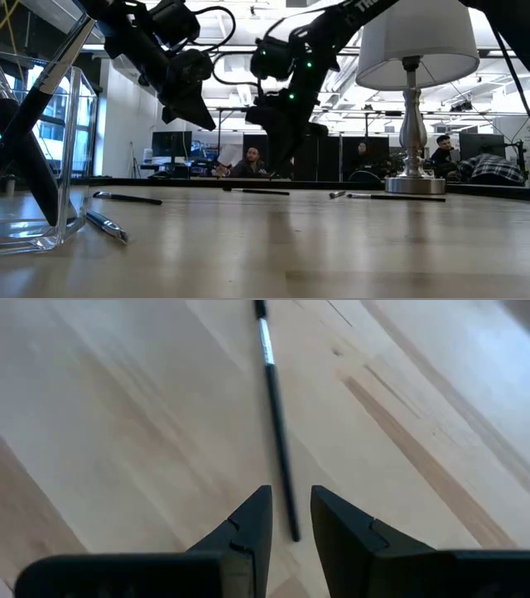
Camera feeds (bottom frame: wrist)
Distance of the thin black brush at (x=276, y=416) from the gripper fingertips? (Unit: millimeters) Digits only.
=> 61
